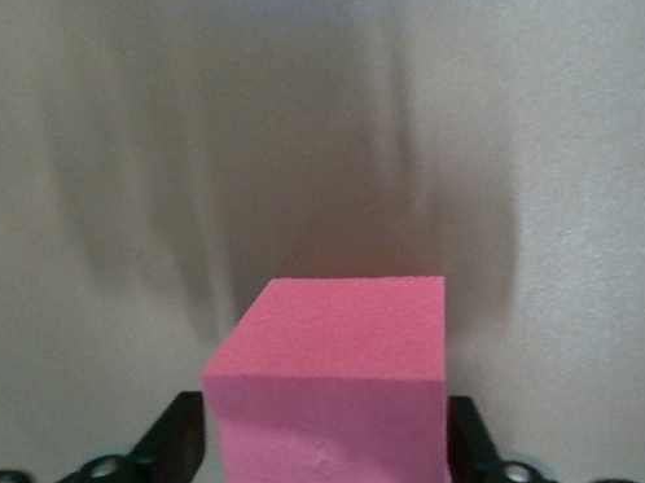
[request] distance camera the surface at (557, 25)
(Unit: cm)
[reply] 13.2
[request] What distance separates the surface at (508, 383) from the surface at (294, 38)? (Unit: cm)
[reply] 13.2
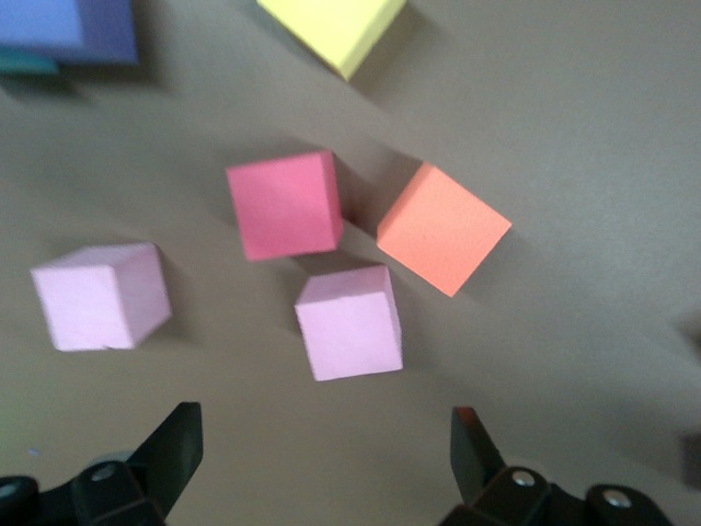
[request] distance camera the surface at (461, 270)
(Unit: cm)
[reply] 26.6
[request] What distance separates the surface at (346, 84) from the surface at (473, 207)? (Unit: cm)
[reply] 12.7
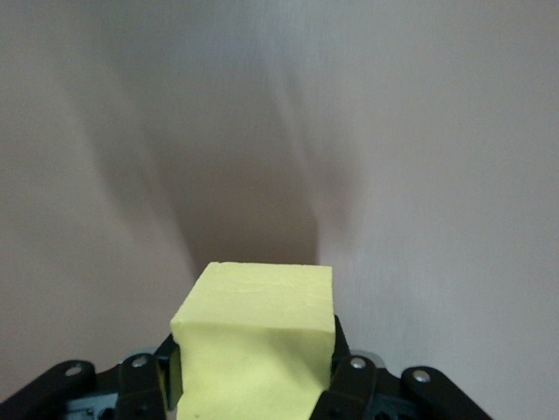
[request] distance camera the surface at (537, 213)
(Unit: cm)
[reply] 18.2
[request] What distance separates the surface at (112, 345) from the surface at (467, 80)? (Unit: cm)
[reply] 26.3
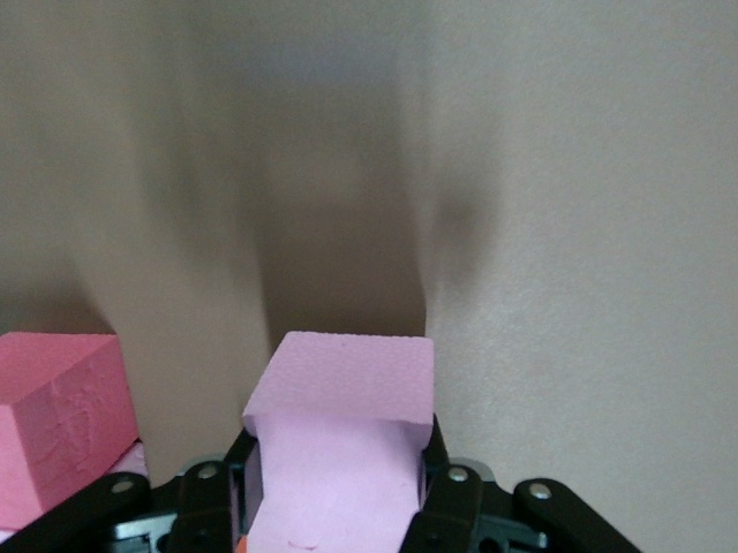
[request] distance camera the surface at (385, 301)
(Unit: cm)
[reply] 19.2
[request] What distance separates the surface at (700, 282) from the surface at (385, 301)? (Unit: cm)
[reply] 12.4
